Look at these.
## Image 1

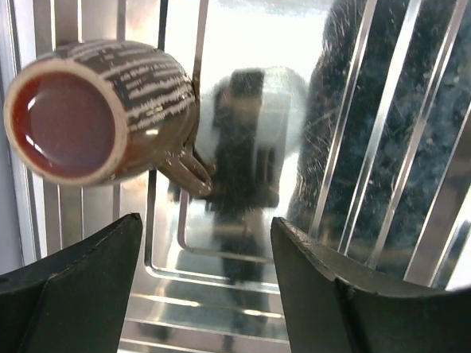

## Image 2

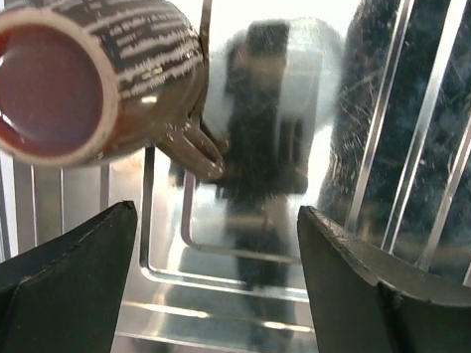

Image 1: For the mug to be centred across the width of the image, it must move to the right.
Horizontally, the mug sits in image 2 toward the left.
